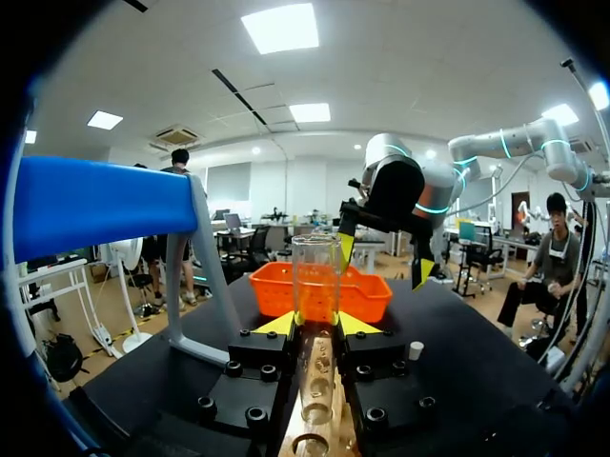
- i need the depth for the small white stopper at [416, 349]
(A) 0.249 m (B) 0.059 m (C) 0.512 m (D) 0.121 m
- (A) 0.249 m
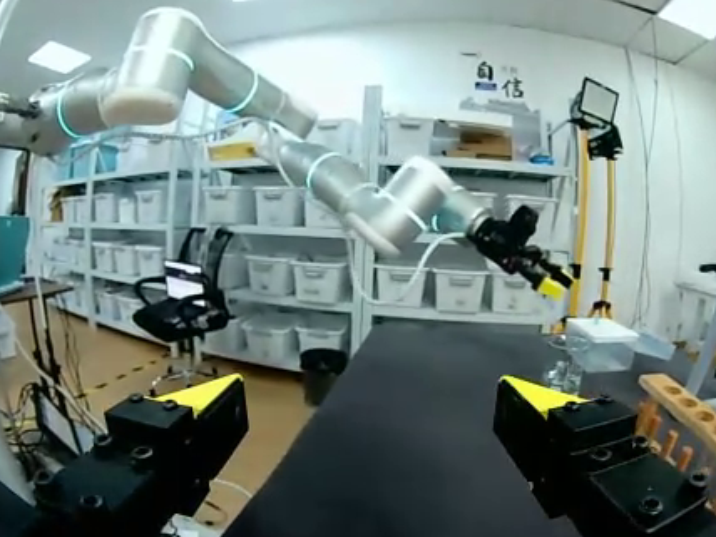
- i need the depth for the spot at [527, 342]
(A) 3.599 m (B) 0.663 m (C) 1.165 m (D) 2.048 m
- (B) 0.663 m
